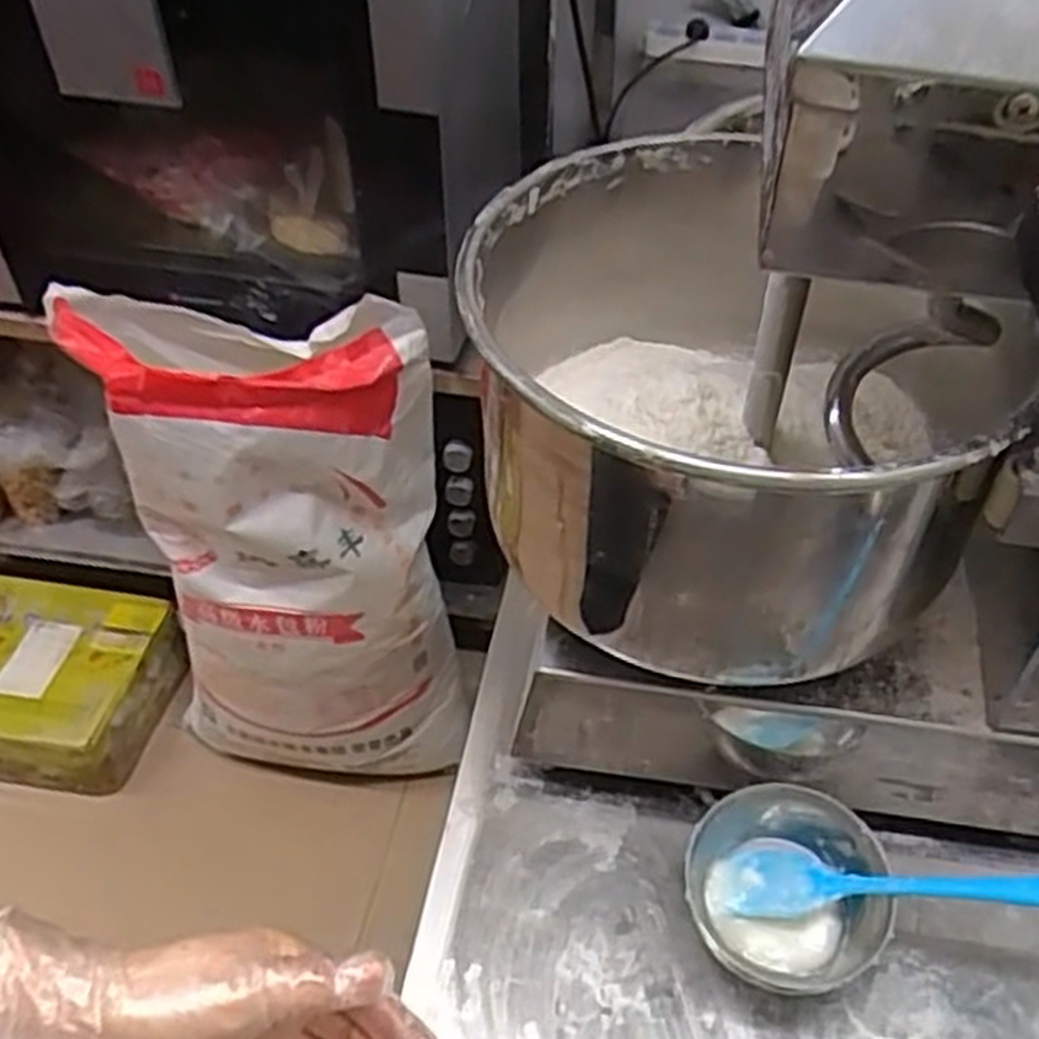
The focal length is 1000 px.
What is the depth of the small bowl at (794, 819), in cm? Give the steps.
Opposite edges: (684, 899), (895, 900)
Real size ≈ 11.9 cm
Size in pixels = √((895 − 684)² + (900 − 899)²) = 211 px
Depth = focal length × real size / size in pixels = 1000 × 11.9 / 211 = 56.4 cm
